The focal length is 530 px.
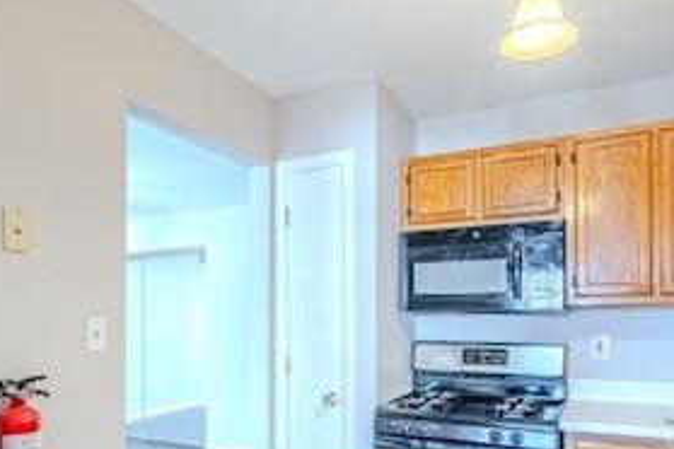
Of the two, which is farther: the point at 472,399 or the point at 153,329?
the point at 153,329

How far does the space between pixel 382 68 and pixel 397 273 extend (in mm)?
988

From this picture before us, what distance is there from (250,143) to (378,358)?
3.98 ft

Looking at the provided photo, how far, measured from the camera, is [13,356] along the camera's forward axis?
4.90ft

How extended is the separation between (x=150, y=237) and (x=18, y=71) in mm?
4329

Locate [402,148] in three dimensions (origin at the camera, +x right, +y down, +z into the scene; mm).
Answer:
(354, -370, 3046)

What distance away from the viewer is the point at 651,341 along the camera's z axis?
2.49m

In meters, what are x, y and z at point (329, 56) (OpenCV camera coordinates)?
(-0.04, -0.70, 2.52)

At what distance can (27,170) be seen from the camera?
1.63m

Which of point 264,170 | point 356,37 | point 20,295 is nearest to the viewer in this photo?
point 20,295

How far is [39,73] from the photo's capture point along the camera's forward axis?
5.62 feet

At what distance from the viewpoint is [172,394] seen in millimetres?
5678

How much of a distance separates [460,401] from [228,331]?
3138 millimetres

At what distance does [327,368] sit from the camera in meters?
2.54

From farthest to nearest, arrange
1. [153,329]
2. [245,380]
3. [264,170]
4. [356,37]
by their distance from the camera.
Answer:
[153,329] > [245,380] > [264,170] > [356,37]

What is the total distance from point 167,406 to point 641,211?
16.5 ft

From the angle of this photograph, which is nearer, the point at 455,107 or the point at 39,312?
the point at 39,312

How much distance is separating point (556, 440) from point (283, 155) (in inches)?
73.4

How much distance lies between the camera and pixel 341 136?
2750 millimetres

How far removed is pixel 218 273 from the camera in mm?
5250

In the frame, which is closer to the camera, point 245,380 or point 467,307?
point 467,307

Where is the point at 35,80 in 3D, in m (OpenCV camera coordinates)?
(-0.91, -0.40, 1.69)

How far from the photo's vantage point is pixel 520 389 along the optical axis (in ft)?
8.40
